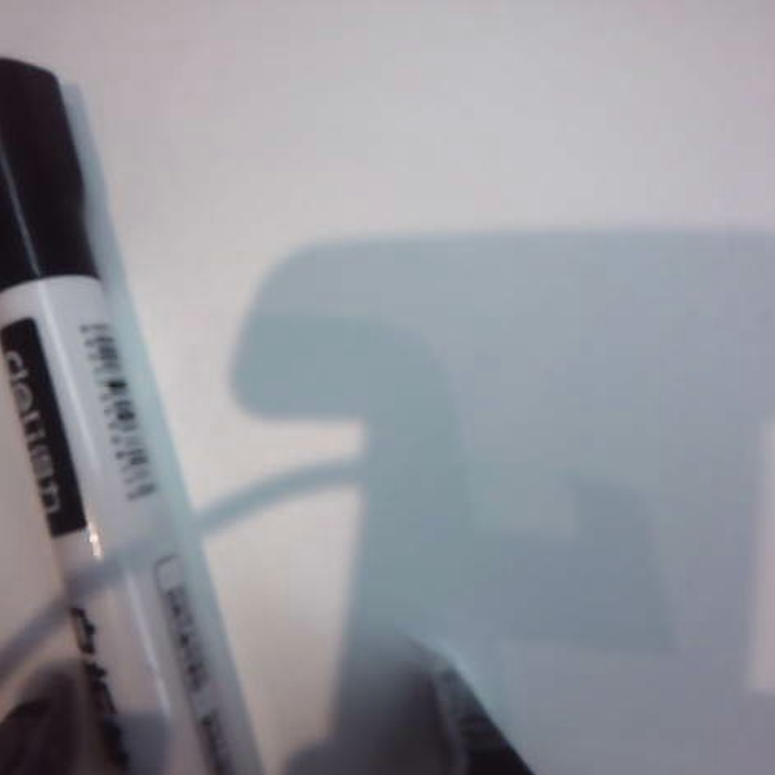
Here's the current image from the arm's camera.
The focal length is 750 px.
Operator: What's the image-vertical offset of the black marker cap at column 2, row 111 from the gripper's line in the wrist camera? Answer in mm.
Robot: 62 millimetres up.
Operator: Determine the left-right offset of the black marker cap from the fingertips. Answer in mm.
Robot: Around 34 millimetres left.
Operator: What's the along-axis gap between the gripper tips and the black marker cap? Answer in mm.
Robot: I'd say 40 millimetres.
